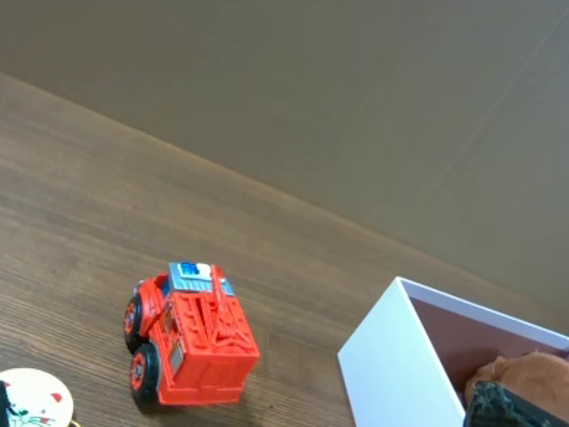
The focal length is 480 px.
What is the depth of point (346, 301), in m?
0.483
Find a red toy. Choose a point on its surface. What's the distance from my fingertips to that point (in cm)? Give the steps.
Where the fingertips would meet: pixel (236, 404), depth ≈ 9.5 cm
Red toy: pixel (188, 332), depth ≈ 25.9 cm
Ahead = object depth - fingertip depth = 25.9 - 9.5 = 16.4 cm
Right of the fingertips ≈ -2.8 cm
Down from the fingertips ≈ 1.8 cm
Straight-line distance = sqrt(ahead^2 + right^2 + down^2) = sqrt(16.4^2 + (-2.8)^2 + 1.8^2) = 16.7 cm
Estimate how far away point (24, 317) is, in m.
0.304
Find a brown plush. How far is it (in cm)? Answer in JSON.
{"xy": [540, 376], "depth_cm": 35.6}
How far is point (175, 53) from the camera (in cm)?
55.8
